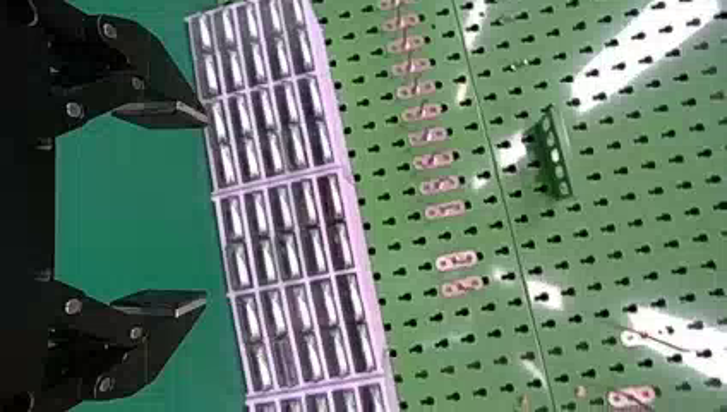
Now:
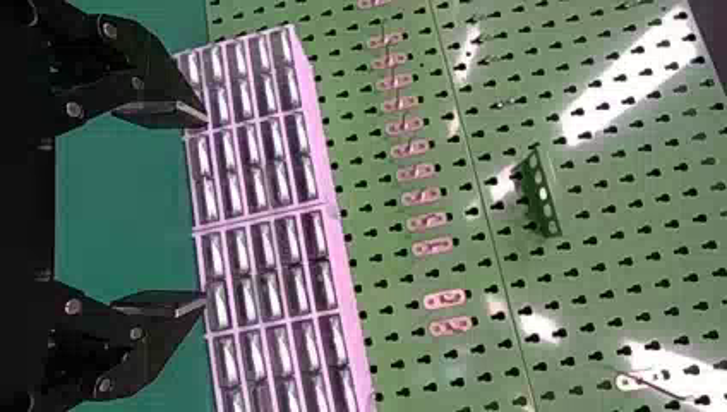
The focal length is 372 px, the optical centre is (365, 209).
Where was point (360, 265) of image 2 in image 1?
[374, 228]
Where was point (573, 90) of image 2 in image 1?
[589, 50]
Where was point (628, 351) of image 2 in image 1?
[634, 308]
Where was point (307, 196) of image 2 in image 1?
[323, 160]
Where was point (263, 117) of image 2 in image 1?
[276, 81]
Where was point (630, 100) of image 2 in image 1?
[647, 59]
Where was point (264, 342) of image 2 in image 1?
[284, 300]
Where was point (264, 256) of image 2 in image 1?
[282, 218]
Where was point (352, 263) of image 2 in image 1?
[366, 226]
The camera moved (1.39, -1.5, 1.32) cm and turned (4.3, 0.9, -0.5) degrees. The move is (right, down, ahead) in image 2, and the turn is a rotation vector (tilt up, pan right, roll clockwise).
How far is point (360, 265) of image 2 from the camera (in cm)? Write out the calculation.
Match in image 1: (374, 228)
Lens distortion: small
With the camera's turn undone = (374, 228) rotated by (-4.3, -0.9, 0.5) degrees = (368, 256)
Disparity in y = 256 - 265 = -9 px, too small to triangulate
Estimated depth ≈ 71.6 cm
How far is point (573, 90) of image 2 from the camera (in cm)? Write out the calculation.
Match in image 1: (589, 50)
Lens distortion: small
With the camera's turn undone = (589, 50) rotated by (-4.3, -0.9, 0.5) degrees = (576, 85)
Disparity in y = 85 - 90 = -5 px, too small to triangulate
Estimated depth ≈ 74.2 cm
